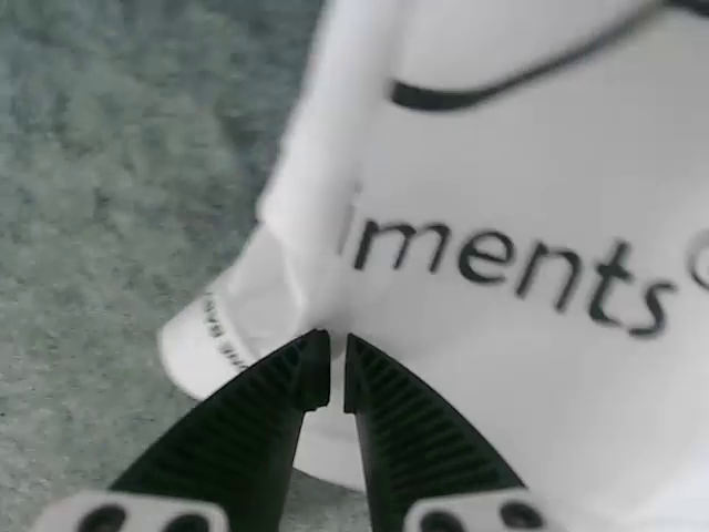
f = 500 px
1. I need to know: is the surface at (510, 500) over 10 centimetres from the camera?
No.
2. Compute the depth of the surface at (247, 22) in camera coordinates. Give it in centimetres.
13.2
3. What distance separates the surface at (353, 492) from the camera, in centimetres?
23.9
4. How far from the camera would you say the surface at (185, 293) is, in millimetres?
182
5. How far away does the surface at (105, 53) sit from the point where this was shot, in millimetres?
139
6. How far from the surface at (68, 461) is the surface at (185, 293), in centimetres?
13.1
